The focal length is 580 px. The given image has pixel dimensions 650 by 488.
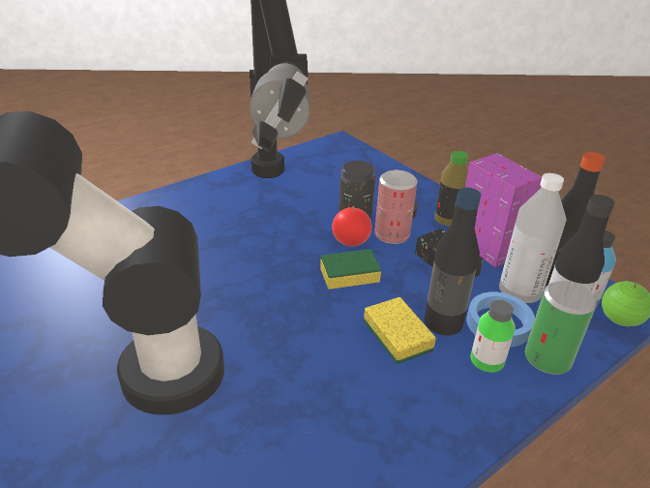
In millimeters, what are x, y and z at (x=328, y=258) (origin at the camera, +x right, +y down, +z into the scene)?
(6, 24, 970)

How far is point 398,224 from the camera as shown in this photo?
40.49 inches

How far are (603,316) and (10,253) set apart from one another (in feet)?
2.739

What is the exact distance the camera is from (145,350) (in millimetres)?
712

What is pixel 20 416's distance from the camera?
2.399ft

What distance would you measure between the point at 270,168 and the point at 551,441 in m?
0.982

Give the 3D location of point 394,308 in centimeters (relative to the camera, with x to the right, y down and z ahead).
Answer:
(10.5, 9.8, 87.6)

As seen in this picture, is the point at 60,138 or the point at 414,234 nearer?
the point at 60,138

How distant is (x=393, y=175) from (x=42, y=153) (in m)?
0.609

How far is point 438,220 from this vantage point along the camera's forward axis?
1119 mm

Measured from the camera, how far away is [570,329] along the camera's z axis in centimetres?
75.8

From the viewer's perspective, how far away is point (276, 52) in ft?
3.091

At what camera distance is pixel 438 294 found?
0.835m

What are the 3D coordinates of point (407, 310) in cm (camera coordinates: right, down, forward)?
(12.5, 10.0, 87.3)

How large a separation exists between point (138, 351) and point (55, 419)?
13.8 cm

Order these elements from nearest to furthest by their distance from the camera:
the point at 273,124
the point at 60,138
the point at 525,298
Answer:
1. the point at 60,138
2. the point at 273,124
3. the point at 525,298

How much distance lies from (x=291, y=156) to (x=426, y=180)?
0.313m

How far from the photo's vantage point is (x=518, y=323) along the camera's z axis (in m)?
0.896

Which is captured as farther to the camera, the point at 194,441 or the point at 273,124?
the point at 273,124

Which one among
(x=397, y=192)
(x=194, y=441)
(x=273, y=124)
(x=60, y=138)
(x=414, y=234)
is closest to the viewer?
(x=60, y=138)

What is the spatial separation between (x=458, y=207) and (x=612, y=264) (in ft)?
0.973

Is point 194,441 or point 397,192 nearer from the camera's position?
point 194,441

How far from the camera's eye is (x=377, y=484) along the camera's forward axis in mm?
669
